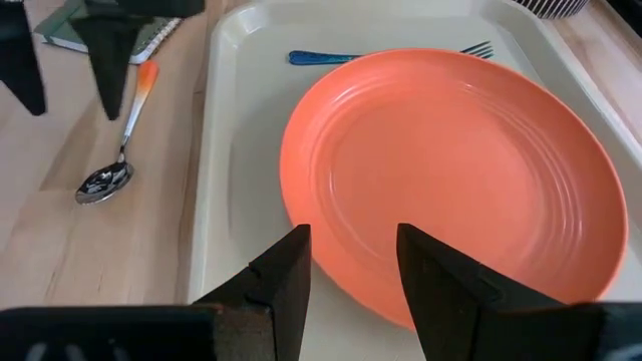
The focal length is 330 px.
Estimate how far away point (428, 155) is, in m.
0.269
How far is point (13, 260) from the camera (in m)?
0.222
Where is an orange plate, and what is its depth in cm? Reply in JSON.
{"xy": [433, 143], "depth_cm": 27.5}
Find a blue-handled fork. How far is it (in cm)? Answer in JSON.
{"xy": [299, 58], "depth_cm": 33.0}
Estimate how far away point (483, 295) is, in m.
0.061
